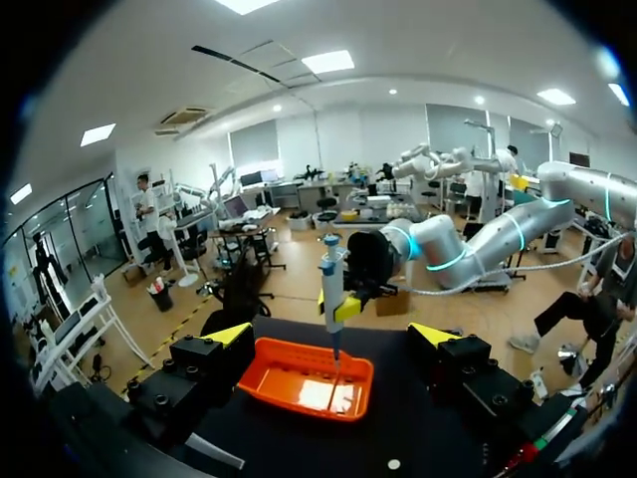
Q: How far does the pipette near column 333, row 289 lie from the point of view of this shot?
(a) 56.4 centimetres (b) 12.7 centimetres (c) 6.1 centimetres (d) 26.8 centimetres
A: d
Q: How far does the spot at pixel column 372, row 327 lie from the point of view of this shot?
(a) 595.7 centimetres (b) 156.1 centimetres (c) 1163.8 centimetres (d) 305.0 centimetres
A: b
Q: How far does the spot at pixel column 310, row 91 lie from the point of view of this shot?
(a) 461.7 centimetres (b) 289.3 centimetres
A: b
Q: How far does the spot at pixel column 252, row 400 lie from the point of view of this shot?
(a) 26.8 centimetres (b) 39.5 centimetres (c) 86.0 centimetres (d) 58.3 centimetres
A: b
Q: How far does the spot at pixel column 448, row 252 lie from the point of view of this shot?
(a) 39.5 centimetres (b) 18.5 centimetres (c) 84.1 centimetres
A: a
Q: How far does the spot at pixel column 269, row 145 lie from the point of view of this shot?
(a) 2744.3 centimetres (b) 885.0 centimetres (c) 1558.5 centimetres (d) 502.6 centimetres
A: d
